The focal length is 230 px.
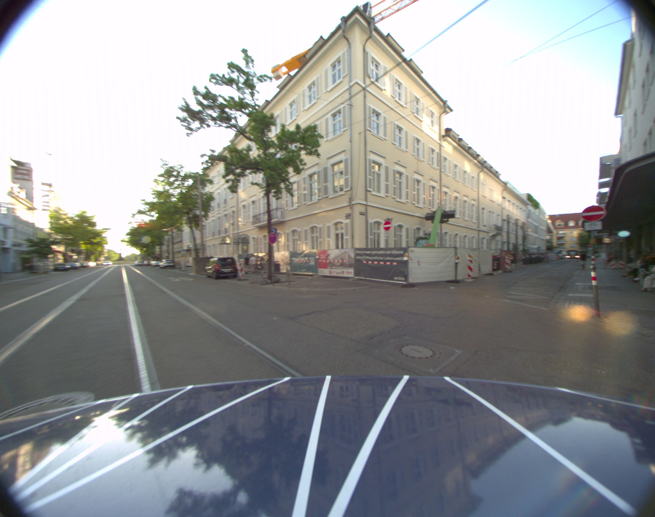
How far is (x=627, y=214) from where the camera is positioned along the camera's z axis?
40.4 ft

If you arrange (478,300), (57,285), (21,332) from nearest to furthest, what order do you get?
(21,332)
(478,300)
(57,285)

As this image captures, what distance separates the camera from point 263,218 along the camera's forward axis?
2403cm

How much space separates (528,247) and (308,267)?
6300cm

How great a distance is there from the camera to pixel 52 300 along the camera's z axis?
10.0 metres

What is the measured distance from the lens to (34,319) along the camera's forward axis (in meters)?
6.78

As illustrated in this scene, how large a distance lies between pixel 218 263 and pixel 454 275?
16547mm

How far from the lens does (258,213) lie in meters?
24.7

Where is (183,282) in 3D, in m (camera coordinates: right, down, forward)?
(-10.32, 1.55, 16.36)

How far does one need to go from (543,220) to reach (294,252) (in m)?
87.2

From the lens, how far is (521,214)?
160 ft

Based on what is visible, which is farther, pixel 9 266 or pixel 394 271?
pixel 9 266

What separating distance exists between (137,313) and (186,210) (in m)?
22.6

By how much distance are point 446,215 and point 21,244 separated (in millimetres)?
60521

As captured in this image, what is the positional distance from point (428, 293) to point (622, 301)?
5564mm

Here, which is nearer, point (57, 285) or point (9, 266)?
point (57, 285)

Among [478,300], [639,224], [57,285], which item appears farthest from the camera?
[57,285]

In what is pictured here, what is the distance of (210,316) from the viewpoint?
6695 mm

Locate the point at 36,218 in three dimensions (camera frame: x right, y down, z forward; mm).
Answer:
(-55201, -8052, 43412)

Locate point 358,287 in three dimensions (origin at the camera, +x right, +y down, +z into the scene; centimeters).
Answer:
(157, 137, 1214)

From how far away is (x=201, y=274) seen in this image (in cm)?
2492

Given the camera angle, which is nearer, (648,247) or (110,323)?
(110,323)

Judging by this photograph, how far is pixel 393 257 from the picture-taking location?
11711 mm
